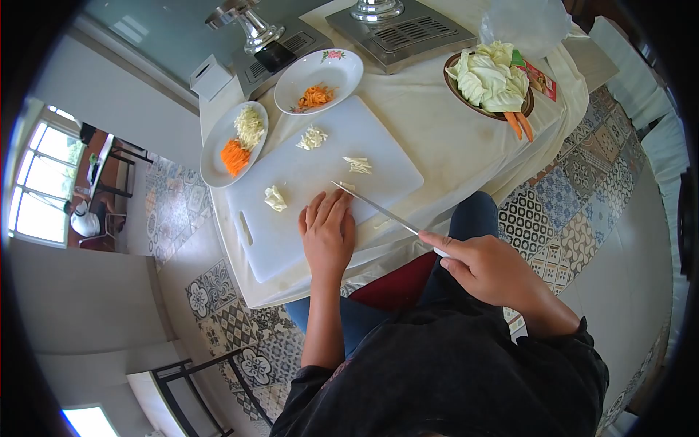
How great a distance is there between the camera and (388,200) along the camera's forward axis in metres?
0.355

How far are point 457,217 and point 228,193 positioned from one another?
61.2 centimetres

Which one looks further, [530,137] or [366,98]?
[366,98]

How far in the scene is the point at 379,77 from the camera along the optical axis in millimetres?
398

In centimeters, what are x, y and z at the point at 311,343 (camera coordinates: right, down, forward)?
(-7.3, 20.8, 34.9)

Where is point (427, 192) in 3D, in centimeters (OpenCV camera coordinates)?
(12.1, -5.1, 34.8)

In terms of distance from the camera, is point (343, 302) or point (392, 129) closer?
point (392, 129)

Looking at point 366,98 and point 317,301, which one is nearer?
point 317,301

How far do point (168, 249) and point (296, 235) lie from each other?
79.08 inches

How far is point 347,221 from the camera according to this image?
0.349 meters

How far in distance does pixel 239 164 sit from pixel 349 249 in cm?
30.1

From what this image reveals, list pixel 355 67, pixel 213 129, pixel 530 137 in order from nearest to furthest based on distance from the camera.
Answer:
1. pixel 530 137
2. pixel 355 67
3. pixel 213 129

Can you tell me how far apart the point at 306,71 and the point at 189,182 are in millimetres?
1767

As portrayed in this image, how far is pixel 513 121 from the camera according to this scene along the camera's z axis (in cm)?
25.5

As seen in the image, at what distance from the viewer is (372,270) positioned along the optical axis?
3.450 ft

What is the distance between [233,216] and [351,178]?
26.6 centimetres

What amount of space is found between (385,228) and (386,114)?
21.4 cm

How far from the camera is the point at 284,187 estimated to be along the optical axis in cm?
39.9

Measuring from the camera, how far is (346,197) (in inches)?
13.59

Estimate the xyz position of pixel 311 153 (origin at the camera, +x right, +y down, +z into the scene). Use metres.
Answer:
(-0.078, -0.131, 0.398)

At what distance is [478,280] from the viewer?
0.207 meters

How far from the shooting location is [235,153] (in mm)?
424

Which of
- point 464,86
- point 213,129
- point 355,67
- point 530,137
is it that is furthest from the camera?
point 213,129
